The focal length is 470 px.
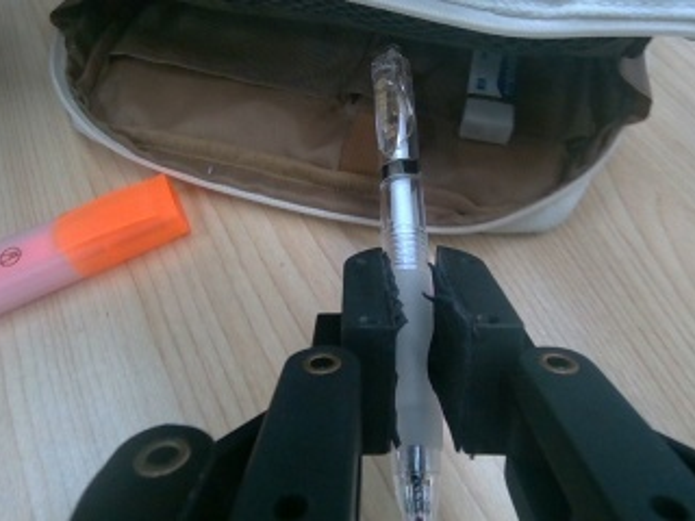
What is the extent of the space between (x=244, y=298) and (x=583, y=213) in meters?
0.121

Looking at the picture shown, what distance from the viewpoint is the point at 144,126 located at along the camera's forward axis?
0.191 metres

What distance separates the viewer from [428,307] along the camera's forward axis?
92 mm

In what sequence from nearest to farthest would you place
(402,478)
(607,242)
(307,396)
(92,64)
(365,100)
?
(307,396)
(402,478)
(607,242)
(365,100)
(92,64)

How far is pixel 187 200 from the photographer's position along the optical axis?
0.181m

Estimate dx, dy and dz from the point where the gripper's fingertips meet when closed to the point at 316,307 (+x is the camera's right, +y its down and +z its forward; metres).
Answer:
(-0.024, 0.009, 0.046)

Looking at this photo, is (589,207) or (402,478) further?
(589,207)

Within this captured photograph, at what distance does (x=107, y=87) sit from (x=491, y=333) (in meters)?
0.199

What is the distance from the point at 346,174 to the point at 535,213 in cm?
6.6

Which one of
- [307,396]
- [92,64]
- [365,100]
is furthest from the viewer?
[92,64]

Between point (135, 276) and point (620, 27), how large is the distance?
0.163 meters

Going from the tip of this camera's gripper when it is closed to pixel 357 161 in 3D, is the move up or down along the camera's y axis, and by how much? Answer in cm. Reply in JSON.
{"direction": "up", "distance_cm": 4.2}

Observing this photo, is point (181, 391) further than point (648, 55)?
No

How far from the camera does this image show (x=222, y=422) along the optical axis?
14.4 cm

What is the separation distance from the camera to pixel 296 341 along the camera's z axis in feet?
0.502

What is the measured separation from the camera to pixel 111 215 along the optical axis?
6.43 inches

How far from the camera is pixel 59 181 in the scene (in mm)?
191

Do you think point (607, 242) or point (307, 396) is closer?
point (307, 396)

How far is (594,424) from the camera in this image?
5.5 centimetres

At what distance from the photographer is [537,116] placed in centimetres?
17.2

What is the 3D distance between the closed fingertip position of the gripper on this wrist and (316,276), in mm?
56

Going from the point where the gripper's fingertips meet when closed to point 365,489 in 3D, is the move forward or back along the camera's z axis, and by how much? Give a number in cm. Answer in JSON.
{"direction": "forward", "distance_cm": 1.9}

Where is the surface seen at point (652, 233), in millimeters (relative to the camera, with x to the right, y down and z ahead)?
(105, -9, 157)

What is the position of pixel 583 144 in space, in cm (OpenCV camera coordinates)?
(8.3, -4.1, 16.2)

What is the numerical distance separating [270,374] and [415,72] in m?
0.128

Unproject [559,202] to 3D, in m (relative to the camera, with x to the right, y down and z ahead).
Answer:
(0.071, -0.019, 0.155)

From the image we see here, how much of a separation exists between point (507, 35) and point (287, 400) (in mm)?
104
